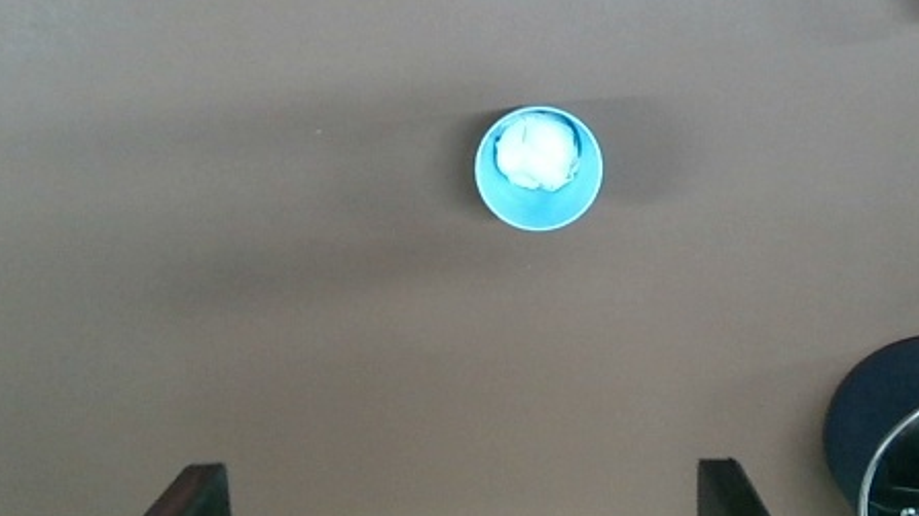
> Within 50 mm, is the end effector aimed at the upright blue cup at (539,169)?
Yes.
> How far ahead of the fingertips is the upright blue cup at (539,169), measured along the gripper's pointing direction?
38.8 cm along the approach axis.
